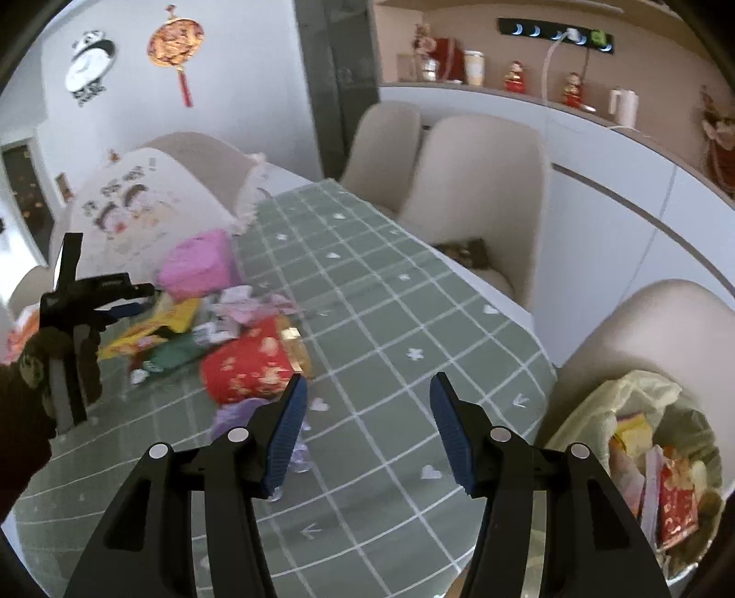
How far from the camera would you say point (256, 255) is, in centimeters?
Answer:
About 40 cm.
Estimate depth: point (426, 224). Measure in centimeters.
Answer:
About 87 cm.
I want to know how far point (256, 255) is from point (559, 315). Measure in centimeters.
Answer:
Around 103 cm, point to point.
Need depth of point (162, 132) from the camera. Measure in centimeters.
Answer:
Close to 119 cm.
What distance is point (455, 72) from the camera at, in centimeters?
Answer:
Somewhere near 92 cm.
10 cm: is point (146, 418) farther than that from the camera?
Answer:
Yes.
